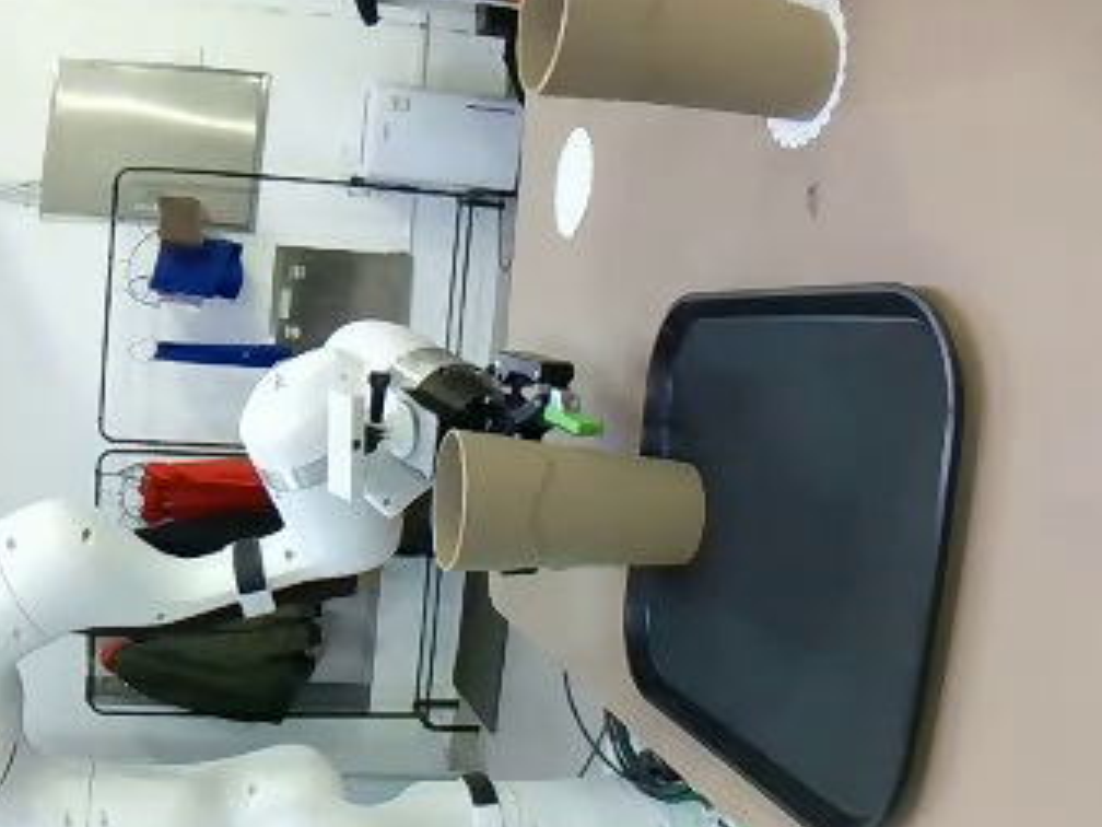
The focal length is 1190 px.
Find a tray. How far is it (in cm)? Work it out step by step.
Pixel: (811, 398)
Endpoints: (766, 792), (816, 289)
Size in the image = sqrt((816 - 766)**2 + (792 - 289)**2) = 505 px
True size ~ 26.5 cm
Distance from the camera = focal length * true size / size in the image = 1190 * 26.5 / 505 = 62.4 cm
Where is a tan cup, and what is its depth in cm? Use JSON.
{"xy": [621, 27], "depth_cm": 52.6}
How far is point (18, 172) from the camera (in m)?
4.05
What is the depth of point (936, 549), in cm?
47.2
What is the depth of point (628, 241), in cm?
86.1
